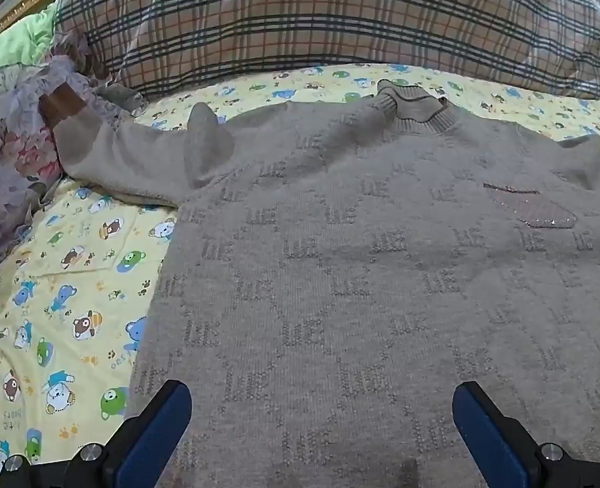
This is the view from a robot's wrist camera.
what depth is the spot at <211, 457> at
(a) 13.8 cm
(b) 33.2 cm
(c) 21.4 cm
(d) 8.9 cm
(a)

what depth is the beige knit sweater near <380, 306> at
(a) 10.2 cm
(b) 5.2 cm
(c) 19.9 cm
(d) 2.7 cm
(c)

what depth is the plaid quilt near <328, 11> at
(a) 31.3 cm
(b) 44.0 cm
(b)

